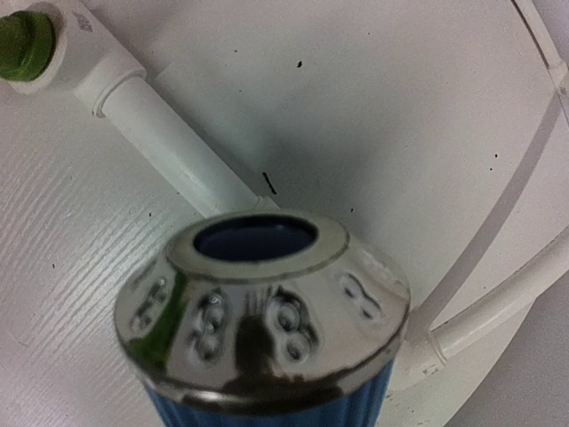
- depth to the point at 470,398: 26.1 cm
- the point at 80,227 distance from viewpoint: 14.2 cm
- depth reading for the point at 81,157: 13.8 cm
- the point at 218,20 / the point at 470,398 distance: 42.9 cm
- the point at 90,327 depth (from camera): 14.8 cm
